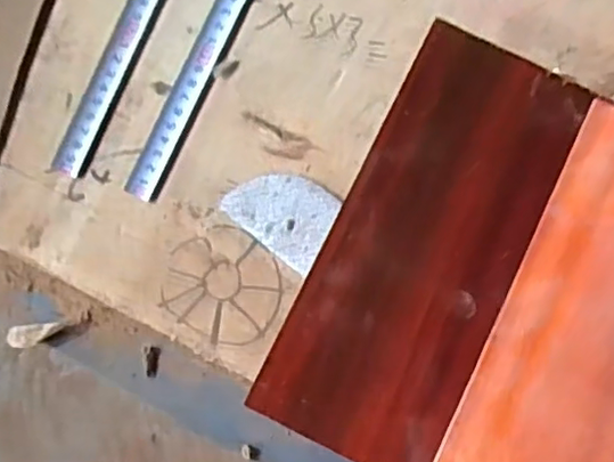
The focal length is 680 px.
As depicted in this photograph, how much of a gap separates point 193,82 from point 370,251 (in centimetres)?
16.8

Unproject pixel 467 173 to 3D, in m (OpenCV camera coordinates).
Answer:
(0.094, -0.032, 0.397)

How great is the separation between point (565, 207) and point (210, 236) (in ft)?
0.727

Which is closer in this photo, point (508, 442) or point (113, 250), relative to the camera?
point (508, 442)

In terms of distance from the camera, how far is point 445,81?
41.2cm

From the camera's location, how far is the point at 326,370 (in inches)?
15.44

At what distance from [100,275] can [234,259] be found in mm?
88

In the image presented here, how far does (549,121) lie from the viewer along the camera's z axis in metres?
0.392

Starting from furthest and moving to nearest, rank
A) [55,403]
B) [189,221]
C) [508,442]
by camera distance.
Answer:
[55,403] → [189,221] → [508,442]

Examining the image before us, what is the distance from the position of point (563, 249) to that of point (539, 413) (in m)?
0.093

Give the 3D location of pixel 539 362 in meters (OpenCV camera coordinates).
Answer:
(0.129, 0.072, 0.361)

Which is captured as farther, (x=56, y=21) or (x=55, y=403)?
(x=55, y=403)

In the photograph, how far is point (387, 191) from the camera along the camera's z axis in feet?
1.334

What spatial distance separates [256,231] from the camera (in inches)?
17.57

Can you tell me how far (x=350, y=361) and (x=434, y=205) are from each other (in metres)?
0.102

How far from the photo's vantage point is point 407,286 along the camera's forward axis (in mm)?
396

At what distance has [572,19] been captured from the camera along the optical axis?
1.446 feet

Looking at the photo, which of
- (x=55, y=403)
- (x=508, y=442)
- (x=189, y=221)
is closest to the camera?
(x=508, y=442)

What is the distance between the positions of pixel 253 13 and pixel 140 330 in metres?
0.216

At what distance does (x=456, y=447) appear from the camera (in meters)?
0.363

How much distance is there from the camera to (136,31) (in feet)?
1.627

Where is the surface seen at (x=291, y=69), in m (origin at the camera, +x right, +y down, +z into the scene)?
(-0.006, -0.099, 0.470)

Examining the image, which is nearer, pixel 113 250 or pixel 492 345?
pixel 492 345
